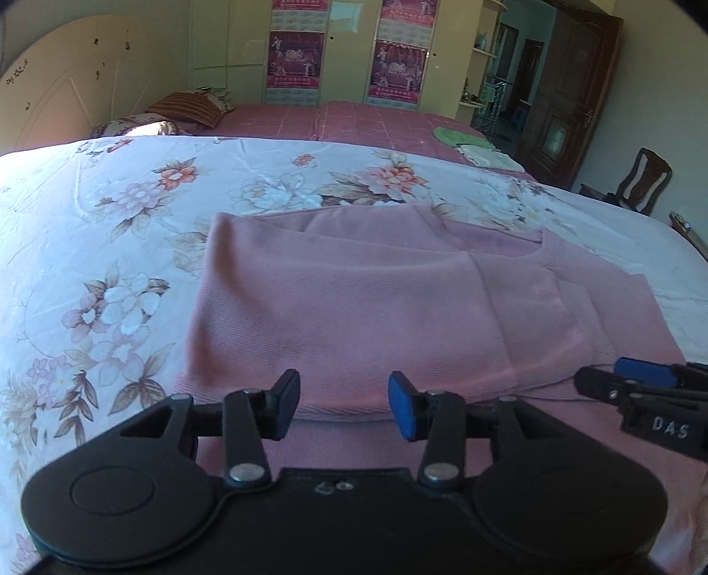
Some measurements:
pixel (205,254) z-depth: 0.8 feet
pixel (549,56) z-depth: 7.3 feet
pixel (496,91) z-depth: 11.3 feet
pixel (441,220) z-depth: 1.1 feet
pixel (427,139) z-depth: 4.5 feet
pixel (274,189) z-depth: 1.2 feet
